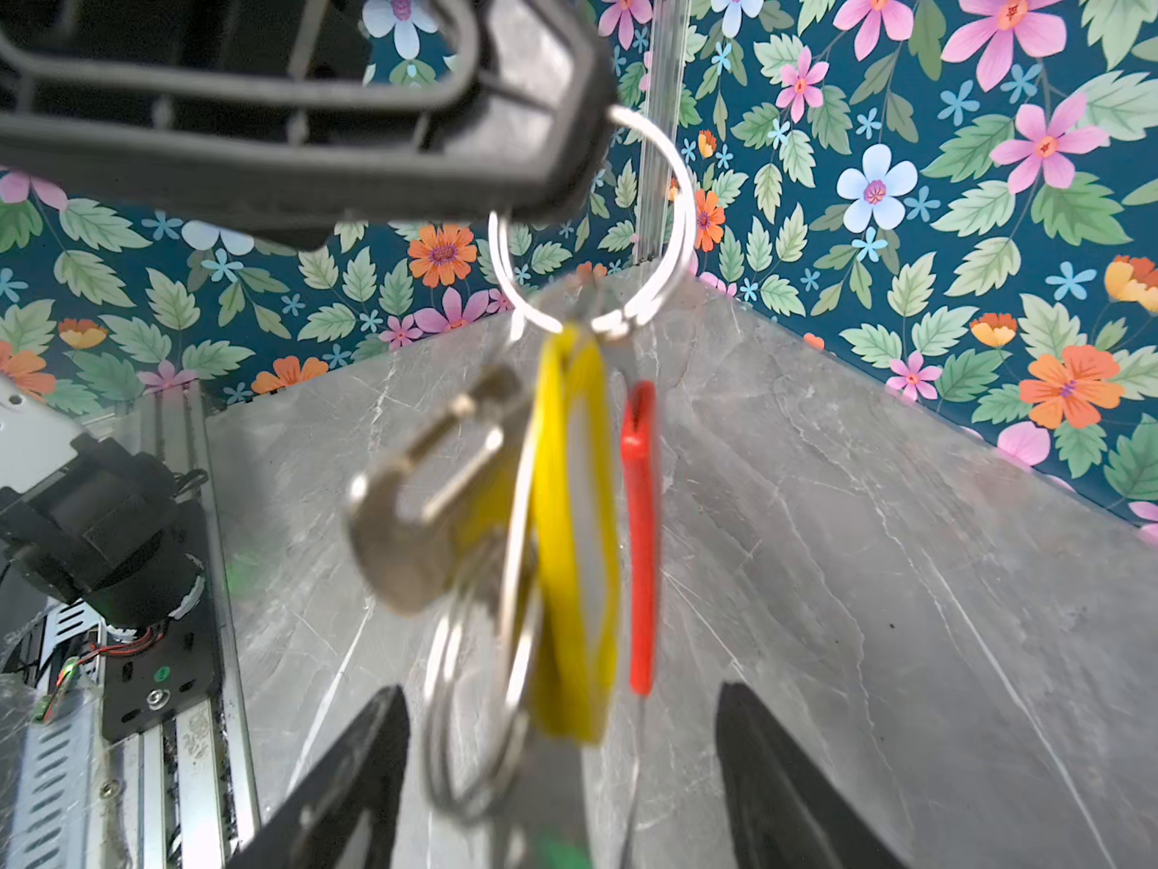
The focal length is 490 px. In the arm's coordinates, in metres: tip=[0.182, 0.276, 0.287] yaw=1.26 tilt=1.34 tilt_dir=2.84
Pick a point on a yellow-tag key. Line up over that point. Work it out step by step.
Yellow-tag key: at (573, 535)
Spot straight below the gripper: (555, 708)
Offset right in the image ≈ 0.004 m
Offset up in the image ≈ -0.002 m
Image right, in the arm's axes = (cos(yaw), sin(yaw)) = (cos(1.26), sin(1.26)) = (0.306, 0.952)
Image up, in the arm's axes = (-sin(yaw), cos(yaw)) = (-0.952, 0.306)
Move = offset right * image right + offset up * image up = 0.004 * (0.306, 0.952) + (-0.002) * (-0.952, 0.306) = (0.003, 0.003) m
Goal = tip + move = (0.182, 0.276) + (0.003, 0.003) = (0.185, 0.279) m
Length of the move = sqrt(0.003^2 + 0.003^2) = 0.004 m
Lined up before the move (within 0.02 m)? 0.004 < 0.02, so yes
